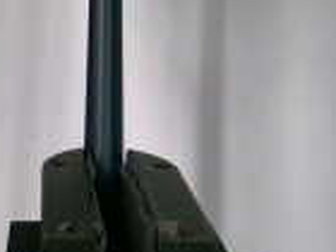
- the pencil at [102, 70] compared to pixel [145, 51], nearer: The pencil at [102, 70]
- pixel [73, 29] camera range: 0.201 metres
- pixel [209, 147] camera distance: 0.190 metres
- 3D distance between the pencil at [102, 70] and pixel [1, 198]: 0.105 metres
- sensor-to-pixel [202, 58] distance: 0.199 metres
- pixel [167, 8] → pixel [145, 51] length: 0.019 metres
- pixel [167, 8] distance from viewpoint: 0.205 metres
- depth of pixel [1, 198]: 0.181 metres
